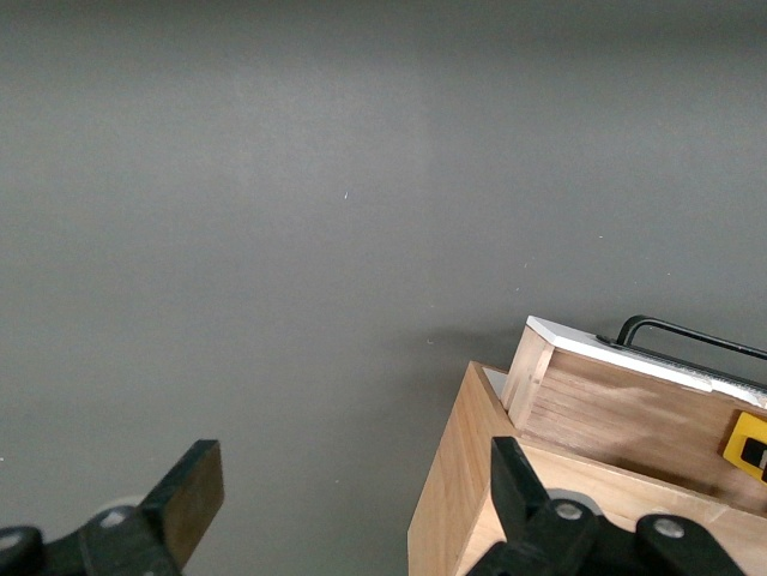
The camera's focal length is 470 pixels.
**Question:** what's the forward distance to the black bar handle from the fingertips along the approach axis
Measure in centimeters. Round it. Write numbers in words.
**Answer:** twenty-five centimetres

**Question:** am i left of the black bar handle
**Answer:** yes

